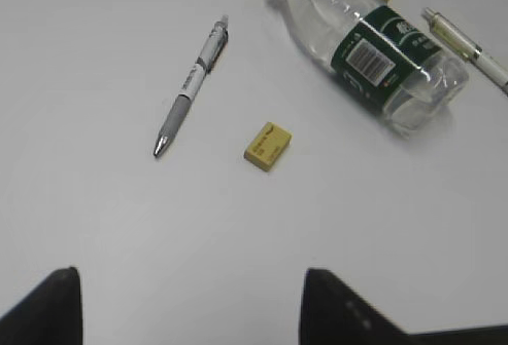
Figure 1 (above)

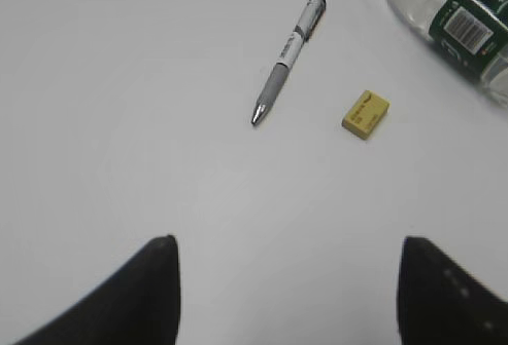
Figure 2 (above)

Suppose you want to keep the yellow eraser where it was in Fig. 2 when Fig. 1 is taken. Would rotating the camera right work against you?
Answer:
Yes.
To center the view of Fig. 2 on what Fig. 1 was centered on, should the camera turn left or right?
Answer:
Right.
